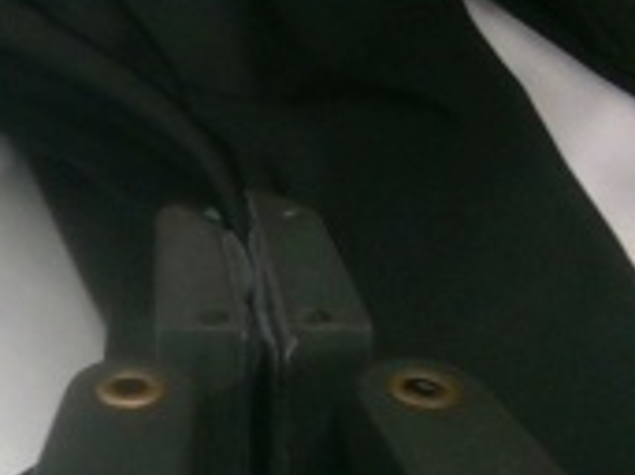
What is the distance between the camera and the spot at (258, 287)? Answer in centimetres. Tell me briefly.

Approximately 9.4 cm.

How long would a straight line from the spot at (131, 128) to the spot at (42, 16) be? Answer in centimetres. Tell me briefly.

Best guess: 3.0 cm.

The spot at (42, 16) is how far from the camera? Answer in centimetres. Tell me briefly.

Depth: 14.6 cm.

Work out how far the spot at (90, 187) is from the camera's viewpoint. Answer in centimetres. Tell me briefly.

Roughly 14.8 cm.

